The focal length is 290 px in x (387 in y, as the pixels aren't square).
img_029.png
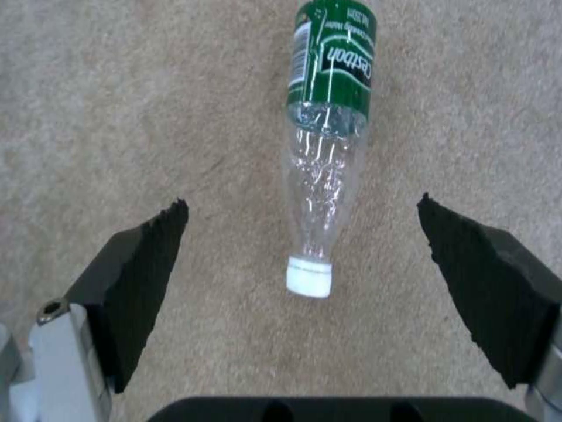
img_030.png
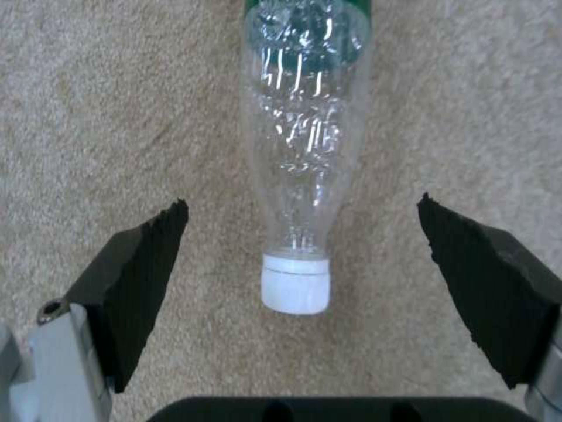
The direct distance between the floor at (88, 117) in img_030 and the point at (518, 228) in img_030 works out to 24.3 centimetres.
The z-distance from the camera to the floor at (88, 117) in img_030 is 17.8 centimetres.
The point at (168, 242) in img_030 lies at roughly 10.5 centimetres from the camera.
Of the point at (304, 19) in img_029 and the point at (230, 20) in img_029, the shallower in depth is the point at (304, 19) in img_029.
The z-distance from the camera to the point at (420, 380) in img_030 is 13.9 centimetres.
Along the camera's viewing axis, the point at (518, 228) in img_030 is 13.4 centimetres out.
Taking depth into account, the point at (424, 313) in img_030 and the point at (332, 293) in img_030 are 4.5 centimetres apart.
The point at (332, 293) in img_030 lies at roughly 14.8 centimetres from the camera.
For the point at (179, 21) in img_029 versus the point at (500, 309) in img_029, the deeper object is the point at (179, 21) in img_029.
